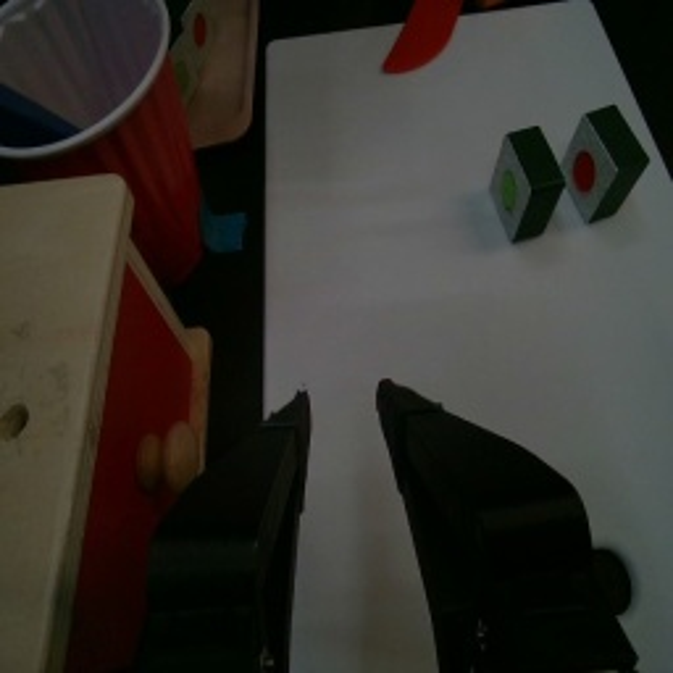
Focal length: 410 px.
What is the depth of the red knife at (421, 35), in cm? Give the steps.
Real size ≈ 3.3 cm
Endpoints: (404, 27), (442, 46)
Size in the image = sqrt((442 - 404)^2 + (46 - 27)^2) = 42 px
Depth = focal length * real size / size in the image = 410 * 3.3 / 42 = 32.2 cm
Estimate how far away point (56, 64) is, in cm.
21.4
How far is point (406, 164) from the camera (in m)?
0.276
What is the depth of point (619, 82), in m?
0.289
